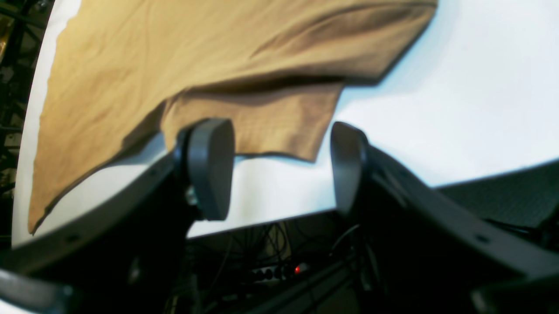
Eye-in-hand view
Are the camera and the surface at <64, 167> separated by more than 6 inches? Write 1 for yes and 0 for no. 1
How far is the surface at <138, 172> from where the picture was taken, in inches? 9.2 inches
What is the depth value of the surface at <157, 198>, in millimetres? 71 millimetres
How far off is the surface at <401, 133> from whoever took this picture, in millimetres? 117 millimetres
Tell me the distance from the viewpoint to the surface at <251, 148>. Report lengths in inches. 6.2 inches
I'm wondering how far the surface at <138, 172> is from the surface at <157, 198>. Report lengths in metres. 0.191 metres
